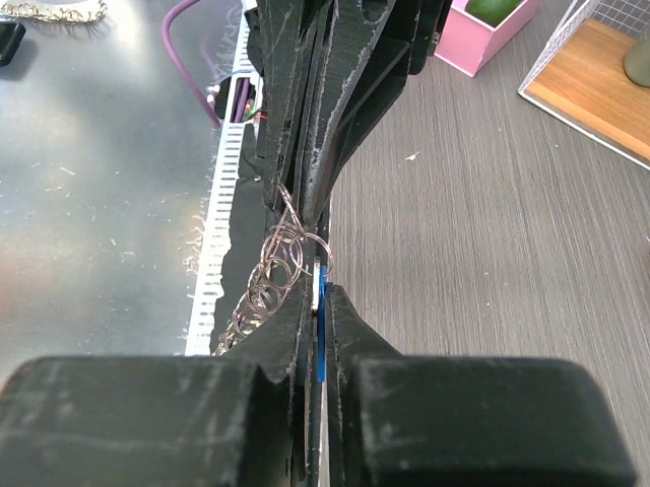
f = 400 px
- Find which of the spot at pixel (362, 188) and the spot at pixel (372, 24) lies farther from the camera.
- The spot at pixel (362, 188) is farther.
- In this image, which is closer: the spot at pixel (572, 110) or the spot at pixel (502, 312)?
- The spot at pixel (502, 312) is closer to the camera.
- Report the depth value at the spot at pixel (629, 163). (Unit: inches)
- It's roughly 19.3 inches from the lens.
